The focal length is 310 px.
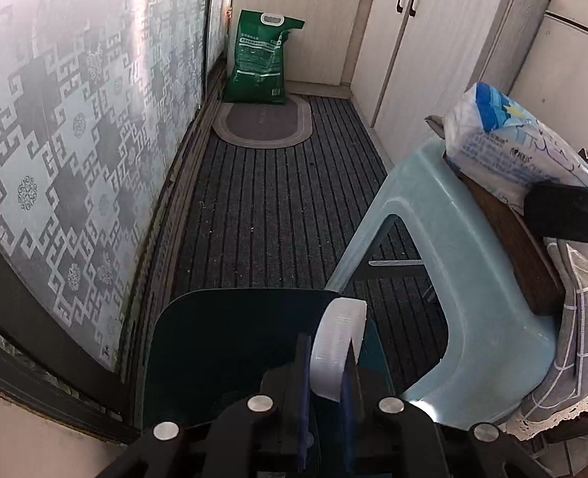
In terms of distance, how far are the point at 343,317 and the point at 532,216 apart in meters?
0.08

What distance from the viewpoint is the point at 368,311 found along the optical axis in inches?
25.25

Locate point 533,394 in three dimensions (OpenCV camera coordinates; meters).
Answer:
(0.165, 0.105, 0.147)

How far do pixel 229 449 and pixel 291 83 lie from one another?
59.61 inches

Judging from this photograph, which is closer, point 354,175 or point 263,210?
point 263,210

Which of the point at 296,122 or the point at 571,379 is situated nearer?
the point at 571,379

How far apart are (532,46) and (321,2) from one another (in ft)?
3.21

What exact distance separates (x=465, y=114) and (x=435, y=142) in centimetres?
21.8

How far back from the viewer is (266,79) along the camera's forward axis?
3.891ft

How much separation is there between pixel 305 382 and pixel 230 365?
0.36 meters

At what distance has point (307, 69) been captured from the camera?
1304mm

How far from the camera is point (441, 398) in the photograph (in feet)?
0.68

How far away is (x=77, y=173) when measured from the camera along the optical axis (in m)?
0.28

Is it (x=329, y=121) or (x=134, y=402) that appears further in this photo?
(x=329, y=121)

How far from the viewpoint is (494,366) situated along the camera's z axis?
0.541ft

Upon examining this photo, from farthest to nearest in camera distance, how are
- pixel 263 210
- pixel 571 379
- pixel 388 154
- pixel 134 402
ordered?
pixel 388 154
pixel 263 210
pixel 134 402
pixel 571 379

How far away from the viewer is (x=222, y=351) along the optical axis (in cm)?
38.0

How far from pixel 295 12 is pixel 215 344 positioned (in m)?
1.32

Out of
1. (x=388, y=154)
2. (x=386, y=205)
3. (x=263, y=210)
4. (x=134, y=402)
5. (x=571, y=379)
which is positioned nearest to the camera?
(x=571, y=379)

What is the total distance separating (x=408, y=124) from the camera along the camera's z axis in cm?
80.9

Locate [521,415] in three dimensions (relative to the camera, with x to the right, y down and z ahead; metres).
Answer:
(0.171, 0.132, 0.160)

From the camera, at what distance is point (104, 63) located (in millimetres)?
283

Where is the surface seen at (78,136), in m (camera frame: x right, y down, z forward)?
(-0.236, -0.115, 0.266)
